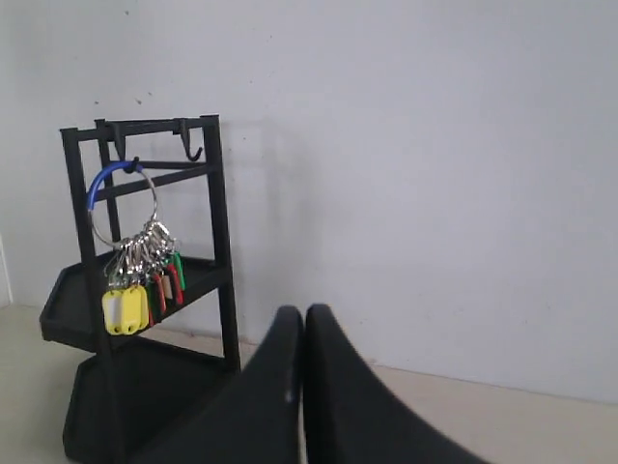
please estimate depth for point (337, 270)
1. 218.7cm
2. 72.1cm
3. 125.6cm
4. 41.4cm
2.
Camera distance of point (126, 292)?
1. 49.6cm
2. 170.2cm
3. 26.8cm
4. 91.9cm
1.
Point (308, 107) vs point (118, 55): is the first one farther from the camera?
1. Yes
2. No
2.
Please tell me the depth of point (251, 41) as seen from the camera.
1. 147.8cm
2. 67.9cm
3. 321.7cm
2.
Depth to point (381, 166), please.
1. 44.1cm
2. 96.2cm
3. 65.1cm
3.
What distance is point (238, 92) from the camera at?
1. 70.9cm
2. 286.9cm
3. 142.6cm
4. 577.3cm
1.
